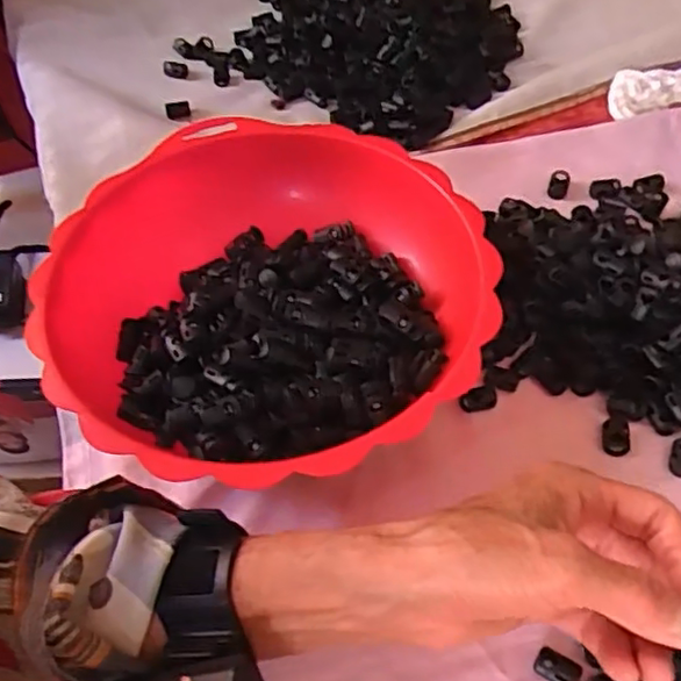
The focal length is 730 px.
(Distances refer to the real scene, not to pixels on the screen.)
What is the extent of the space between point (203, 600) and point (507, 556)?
126mm

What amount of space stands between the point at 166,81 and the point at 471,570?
499 millimetres

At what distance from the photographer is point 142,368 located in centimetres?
40.2

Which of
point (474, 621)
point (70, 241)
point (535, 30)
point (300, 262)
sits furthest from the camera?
point (535, 30)

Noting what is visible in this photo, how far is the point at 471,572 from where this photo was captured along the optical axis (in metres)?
0.263

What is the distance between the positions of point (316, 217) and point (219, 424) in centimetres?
17.0

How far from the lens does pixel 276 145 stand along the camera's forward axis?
1.521 feet

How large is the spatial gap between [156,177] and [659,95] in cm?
38.6

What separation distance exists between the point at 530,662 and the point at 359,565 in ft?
0.387

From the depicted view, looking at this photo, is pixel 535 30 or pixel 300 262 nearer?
pixel 300 262

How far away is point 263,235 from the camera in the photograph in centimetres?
48.0

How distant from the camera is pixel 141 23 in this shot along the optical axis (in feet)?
2.137

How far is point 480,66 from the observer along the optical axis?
0.594m

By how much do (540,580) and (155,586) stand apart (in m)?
0.157

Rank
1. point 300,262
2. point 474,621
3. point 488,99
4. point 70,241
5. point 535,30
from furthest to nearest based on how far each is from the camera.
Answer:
point 535,30, point 488,99, point 300,262, point 70,241, point 474,621

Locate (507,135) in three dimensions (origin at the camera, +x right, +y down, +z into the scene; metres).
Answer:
(0.126, -0.155, 0.560)

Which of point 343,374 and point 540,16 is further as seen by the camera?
point 540,16

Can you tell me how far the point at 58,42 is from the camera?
24.92 inches

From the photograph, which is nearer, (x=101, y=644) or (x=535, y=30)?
(x=101, y=644)

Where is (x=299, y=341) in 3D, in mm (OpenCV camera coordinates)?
(-22, 0, 387)

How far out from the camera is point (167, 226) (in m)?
0.455

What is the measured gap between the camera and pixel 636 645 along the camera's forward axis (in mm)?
281

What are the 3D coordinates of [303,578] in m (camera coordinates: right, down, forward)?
(-0.015, 0.094, 0.286)
